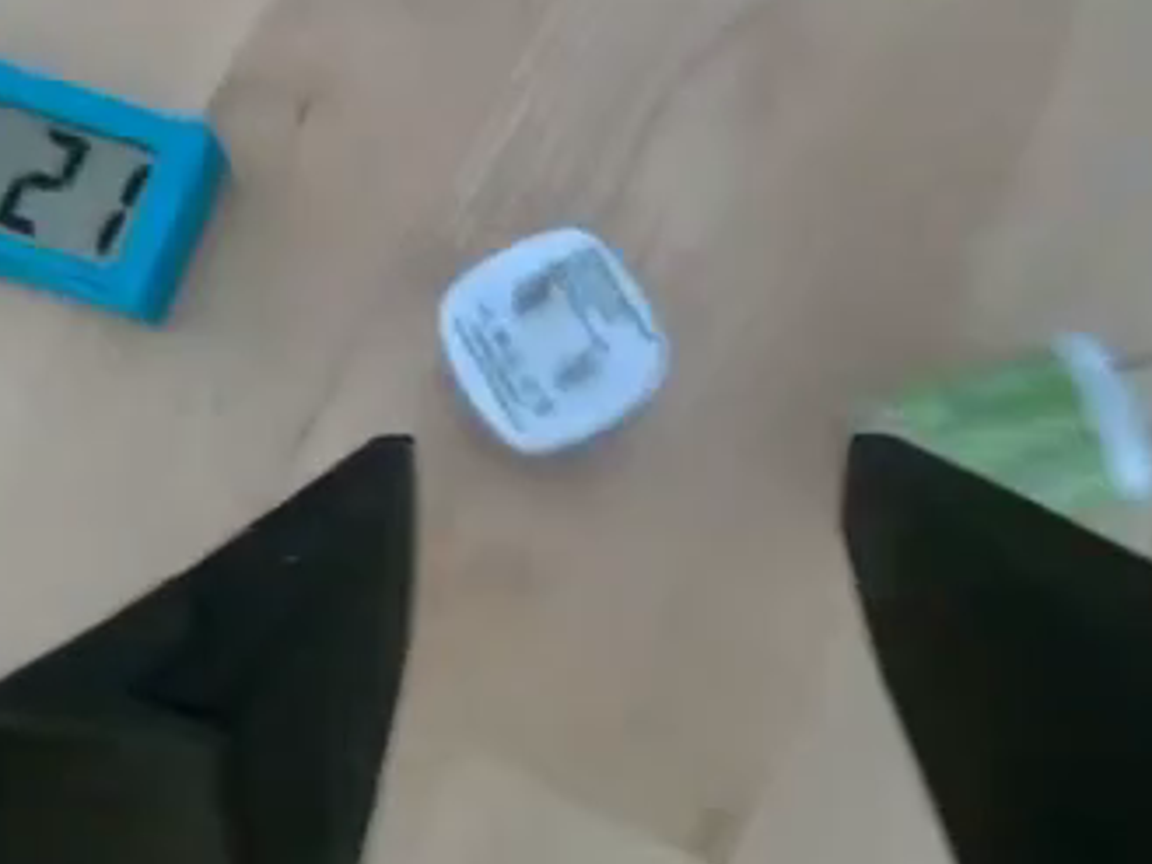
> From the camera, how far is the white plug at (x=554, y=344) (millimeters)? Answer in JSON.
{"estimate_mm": 169}
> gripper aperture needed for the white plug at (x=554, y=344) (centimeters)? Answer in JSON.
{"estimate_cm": 3.1}
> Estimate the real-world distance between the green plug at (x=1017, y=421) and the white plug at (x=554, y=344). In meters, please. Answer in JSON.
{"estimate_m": 0.072}
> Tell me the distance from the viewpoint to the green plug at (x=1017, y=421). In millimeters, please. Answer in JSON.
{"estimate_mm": 172}
